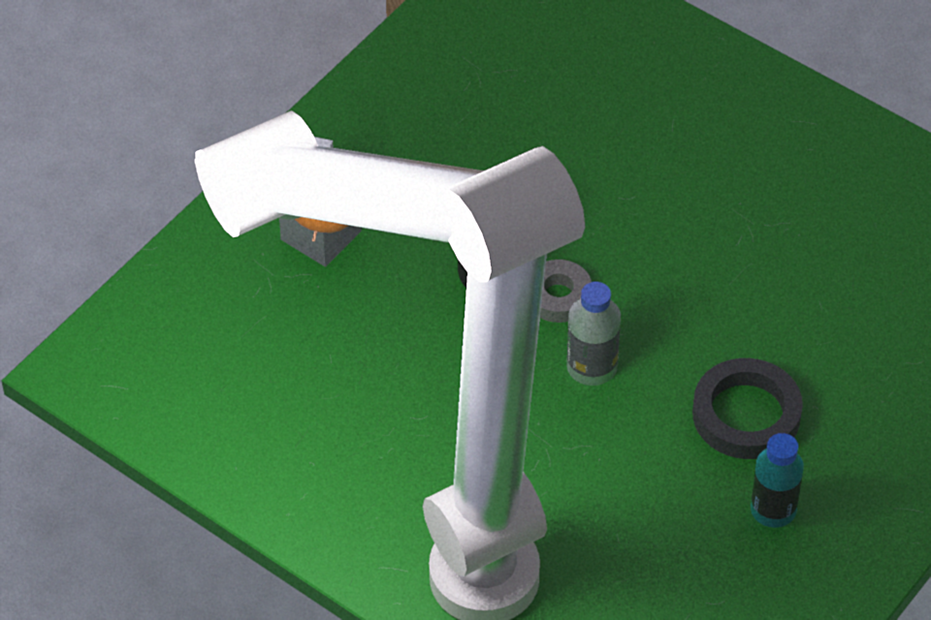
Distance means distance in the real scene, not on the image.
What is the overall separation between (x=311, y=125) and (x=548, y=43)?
0.968ft

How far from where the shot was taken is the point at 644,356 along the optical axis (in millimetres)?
3080

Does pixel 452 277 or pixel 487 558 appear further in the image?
pixel 452 277

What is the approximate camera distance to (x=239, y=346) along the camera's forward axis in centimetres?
308.9

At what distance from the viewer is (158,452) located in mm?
3006

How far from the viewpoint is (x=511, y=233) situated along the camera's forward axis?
7.733 feet

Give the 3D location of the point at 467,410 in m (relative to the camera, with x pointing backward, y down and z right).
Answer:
(-2.621, 0.090, 0.002)

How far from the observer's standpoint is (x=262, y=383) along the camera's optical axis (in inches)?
120.47

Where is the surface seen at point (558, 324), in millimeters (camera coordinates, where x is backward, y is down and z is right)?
(-3106, 15, 98)

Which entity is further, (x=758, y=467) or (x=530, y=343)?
(x=758, y=467)

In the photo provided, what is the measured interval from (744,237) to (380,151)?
1.366ft

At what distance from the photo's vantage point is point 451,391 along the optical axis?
3.052 meters

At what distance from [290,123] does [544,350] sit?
60.8 centimetres

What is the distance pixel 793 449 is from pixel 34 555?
1.492 metres

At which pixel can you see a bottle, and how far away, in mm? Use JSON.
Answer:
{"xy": [777, 481], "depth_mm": 2886}

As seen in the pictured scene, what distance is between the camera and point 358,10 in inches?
183.29

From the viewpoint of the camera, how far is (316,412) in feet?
9.964

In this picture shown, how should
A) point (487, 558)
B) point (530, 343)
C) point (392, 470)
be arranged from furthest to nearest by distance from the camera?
point (392, 470), point (487, 558), point (530, 343)
